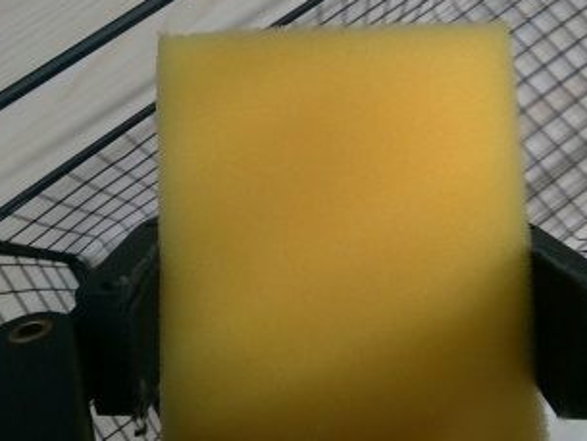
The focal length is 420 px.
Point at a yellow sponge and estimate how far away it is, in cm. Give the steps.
Pixel: (341, 239)
Endpoints: (160, 239), (527, 231)
Size in pixels = √((527 - 160)² + (239 - 231)²) = 367 px
Physical size ≈ 6.8 cm
Distance from the camera = focal length · physical size / size in pixels = 420 · 6.8 / 367 = 7.8 cm
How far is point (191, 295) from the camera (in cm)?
7.5
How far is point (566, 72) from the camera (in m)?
0.227
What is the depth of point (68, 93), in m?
0.242
